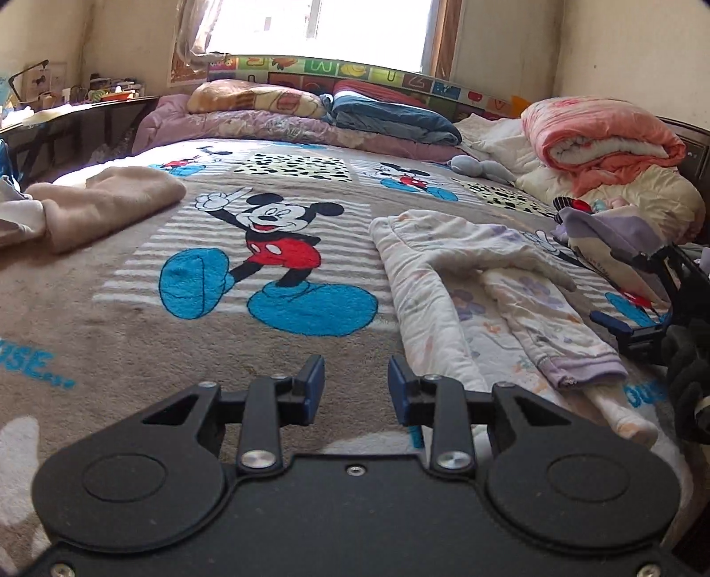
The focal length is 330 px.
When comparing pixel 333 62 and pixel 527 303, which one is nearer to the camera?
pixel 527 303

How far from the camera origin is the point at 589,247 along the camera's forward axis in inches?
20.13

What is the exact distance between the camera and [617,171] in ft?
2.494

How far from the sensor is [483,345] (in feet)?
0.810

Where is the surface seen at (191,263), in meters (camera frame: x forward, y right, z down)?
(0.312, -0.172, -0.023)

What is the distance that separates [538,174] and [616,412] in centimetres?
107.9

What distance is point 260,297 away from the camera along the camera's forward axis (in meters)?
0.281

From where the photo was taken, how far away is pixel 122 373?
0.180 meters

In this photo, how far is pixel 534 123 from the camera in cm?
100.4

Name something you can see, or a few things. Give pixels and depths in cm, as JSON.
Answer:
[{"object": "purple cuff", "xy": [586, 369], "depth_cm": 20.9}, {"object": "tan garment", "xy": [102, 204], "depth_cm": 34.4}]

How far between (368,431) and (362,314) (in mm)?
117

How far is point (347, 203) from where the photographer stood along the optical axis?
1.785 feet

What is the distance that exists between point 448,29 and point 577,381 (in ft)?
6.340

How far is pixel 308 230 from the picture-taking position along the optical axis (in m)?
0.424

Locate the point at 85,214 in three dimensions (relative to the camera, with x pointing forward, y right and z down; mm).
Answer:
(318, -358, -93)

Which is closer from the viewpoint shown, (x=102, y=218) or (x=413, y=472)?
(x=413, y=472)

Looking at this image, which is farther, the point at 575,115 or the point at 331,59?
the point at 331,59

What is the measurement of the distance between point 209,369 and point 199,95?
1.420 metres
